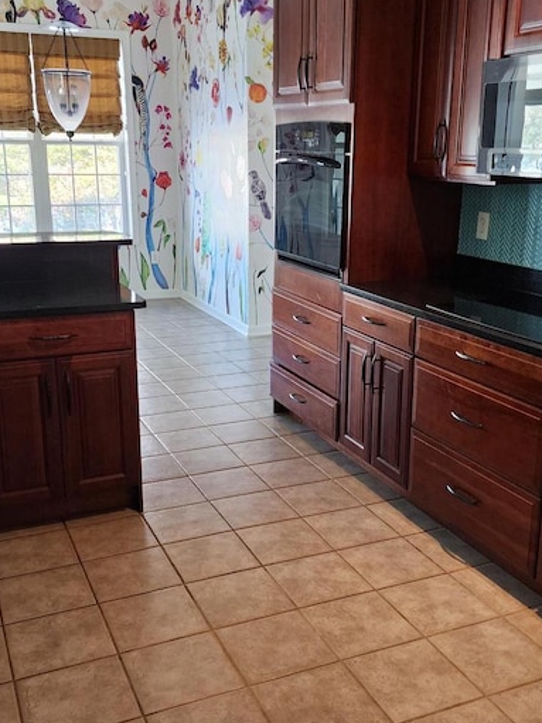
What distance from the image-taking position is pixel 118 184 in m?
6.99

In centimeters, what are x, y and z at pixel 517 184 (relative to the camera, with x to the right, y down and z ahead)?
(100, -72, 323)

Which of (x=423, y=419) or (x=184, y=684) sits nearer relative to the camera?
(x=184, y=684)

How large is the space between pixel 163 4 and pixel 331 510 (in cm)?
519

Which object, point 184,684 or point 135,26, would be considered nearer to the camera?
point 184,684

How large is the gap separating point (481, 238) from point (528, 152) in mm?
810

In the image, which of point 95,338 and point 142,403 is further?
point 142,403

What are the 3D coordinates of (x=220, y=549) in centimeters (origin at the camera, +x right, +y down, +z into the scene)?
(-19, 70, 294)

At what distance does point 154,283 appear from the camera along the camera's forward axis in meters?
7.34

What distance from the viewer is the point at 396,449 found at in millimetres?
3204

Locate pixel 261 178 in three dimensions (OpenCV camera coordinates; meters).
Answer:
(-0.07, -1.32, 5.73)

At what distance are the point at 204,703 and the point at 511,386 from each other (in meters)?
1.31

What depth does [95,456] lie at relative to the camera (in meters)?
3.15

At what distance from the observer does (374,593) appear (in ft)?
8.69

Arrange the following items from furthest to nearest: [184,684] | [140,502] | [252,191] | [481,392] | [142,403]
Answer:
[252,191], [142,403], [140,502], [481,392], [184,684]

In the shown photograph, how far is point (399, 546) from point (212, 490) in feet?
2.92

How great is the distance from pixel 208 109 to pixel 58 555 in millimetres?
4360

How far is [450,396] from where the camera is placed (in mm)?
2827

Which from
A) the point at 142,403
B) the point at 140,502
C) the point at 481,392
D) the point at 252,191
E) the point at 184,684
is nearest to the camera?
the point at 184,684

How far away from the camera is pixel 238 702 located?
2.12 metres

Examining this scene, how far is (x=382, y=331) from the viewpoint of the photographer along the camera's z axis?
3209mm

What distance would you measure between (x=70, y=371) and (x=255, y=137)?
318 cm

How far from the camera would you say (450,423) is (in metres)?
2.85
